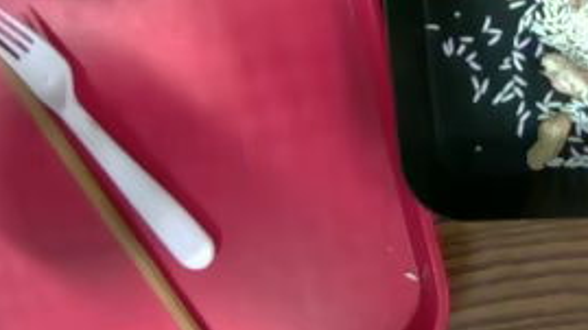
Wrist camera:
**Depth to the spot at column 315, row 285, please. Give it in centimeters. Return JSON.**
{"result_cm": 34.4}

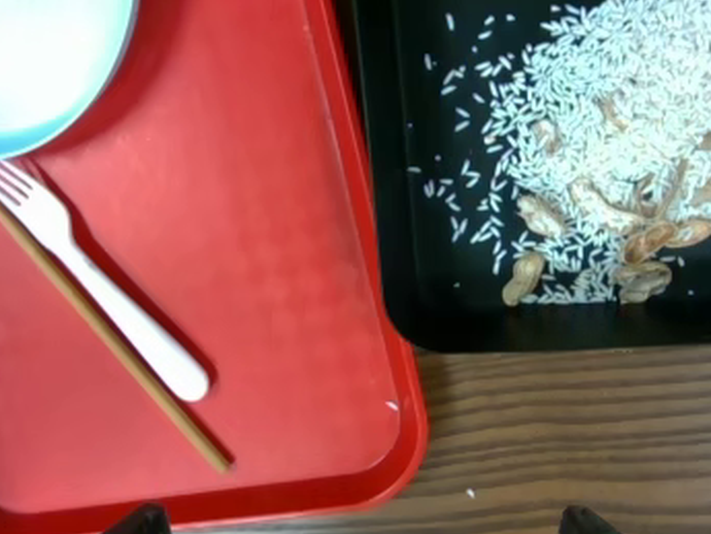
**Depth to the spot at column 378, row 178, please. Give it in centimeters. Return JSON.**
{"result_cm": 29.2}

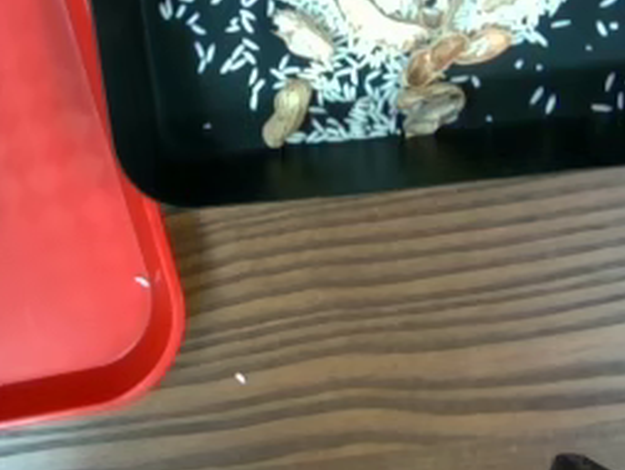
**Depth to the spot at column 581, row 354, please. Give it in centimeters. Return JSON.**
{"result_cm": 33.3}

